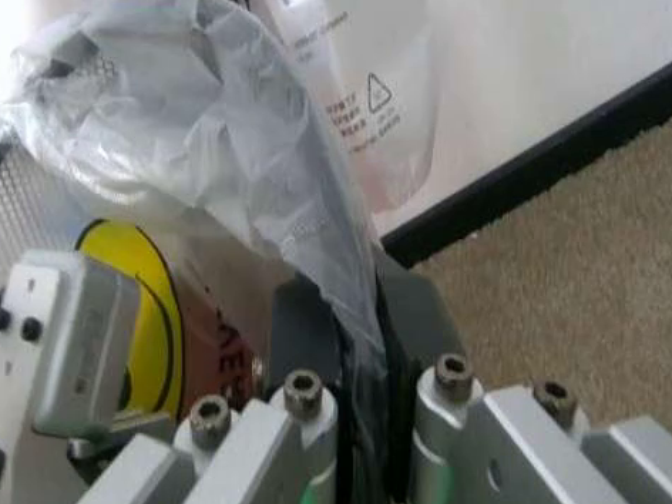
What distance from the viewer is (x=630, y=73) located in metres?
0.478

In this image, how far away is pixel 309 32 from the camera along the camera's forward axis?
0.261m

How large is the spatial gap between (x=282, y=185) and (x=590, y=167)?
1.617 feet

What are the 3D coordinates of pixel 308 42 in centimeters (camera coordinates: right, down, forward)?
(-1.6, -8.9, 26.3)

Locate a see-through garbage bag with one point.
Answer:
(197,91)

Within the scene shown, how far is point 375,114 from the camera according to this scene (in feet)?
0.915

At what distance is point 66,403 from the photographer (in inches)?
5.02

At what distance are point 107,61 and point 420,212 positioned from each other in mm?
422

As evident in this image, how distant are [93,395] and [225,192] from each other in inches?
2.62

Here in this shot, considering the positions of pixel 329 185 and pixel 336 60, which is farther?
pixel 336 60

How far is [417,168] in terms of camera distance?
29.6 cm

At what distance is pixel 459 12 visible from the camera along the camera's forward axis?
41.5cm

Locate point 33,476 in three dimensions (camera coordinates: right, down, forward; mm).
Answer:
(-86, 48, 121)

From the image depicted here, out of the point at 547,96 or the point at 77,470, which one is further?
the point at 547,96

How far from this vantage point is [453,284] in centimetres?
52.5

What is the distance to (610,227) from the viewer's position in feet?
1.568

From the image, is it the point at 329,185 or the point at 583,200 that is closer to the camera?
the point at 329,185

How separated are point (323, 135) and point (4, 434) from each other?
11.0 centimetres
